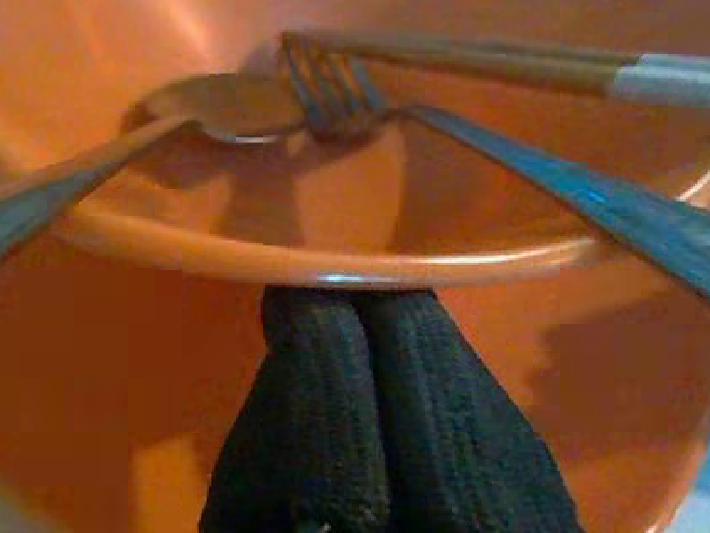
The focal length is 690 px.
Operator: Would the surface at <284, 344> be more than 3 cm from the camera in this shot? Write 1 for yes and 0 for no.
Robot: 1
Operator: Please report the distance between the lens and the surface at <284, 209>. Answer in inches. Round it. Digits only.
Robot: 6
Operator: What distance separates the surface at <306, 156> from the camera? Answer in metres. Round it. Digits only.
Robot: 0.17
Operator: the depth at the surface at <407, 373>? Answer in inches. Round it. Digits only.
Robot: 3
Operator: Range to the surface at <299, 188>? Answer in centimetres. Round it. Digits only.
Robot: 17
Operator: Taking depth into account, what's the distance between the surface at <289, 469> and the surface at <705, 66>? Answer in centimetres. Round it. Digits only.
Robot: 10
